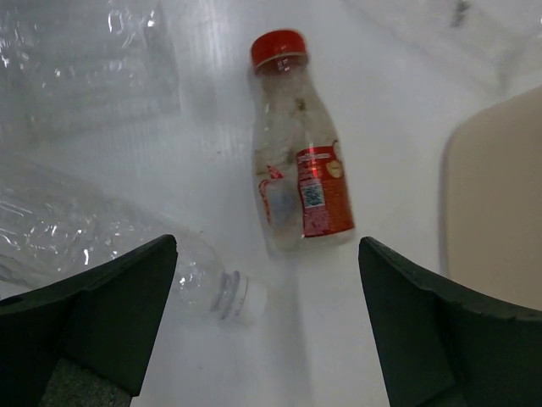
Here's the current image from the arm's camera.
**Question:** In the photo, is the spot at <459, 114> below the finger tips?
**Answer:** no

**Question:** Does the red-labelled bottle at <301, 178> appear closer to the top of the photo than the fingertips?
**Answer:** yes

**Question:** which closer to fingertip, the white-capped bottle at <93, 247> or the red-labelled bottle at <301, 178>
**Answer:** the red-labelled bottle

